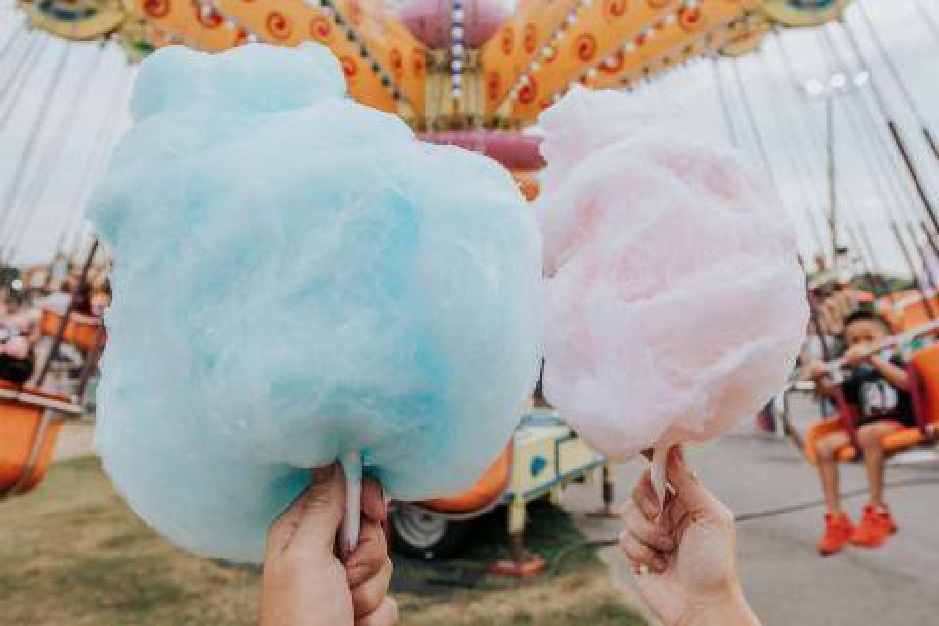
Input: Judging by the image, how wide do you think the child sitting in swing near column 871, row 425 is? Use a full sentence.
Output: The breadth of the child sitting in swing near column 871, row 425 is about 39.3 cm.
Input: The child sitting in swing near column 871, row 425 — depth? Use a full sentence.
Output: In this image, the depth of the child sitting in swing near column 871, row 425 is roughly 420.9 cm.
